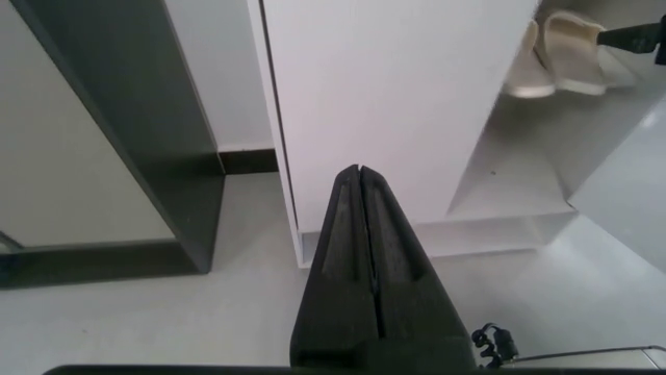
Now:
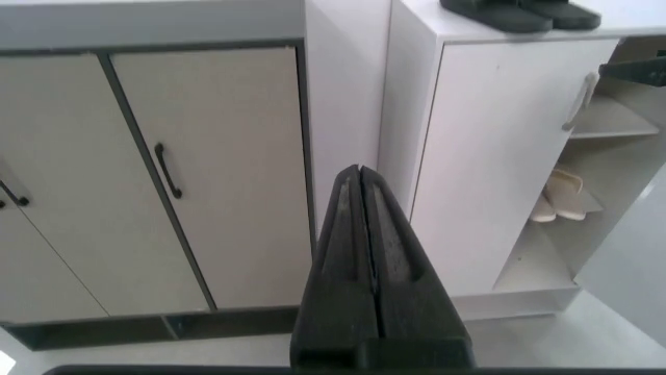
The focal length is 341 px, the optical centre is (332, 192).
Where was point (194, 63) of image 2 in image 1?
out of view
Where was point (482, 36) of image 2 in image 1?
out of view
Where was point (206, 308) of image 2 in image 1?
[5, 249]
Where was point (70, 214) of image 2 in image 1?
out of view
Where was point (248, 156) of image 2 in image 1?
out of view
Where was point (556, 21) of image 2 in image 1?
out of view
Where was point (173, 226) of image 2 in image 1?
out of view
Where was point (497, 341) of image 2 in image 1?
[454, 285]
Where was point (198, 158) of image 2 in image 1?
out of view
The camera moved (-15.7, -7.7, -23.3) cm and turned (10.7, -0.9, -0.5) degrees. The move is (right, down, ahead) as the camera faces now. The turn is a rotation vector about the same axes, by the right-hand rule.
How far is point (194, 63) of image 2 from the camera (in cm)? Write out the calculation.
In image 1: out of view, so can't triangulate
Estimated depth ≈ 34.7 cm
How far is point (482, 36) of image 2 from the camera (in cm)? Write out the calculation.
In image 1: out of view, so can't triangulate
Estimated depth ≈ 34.1 cm
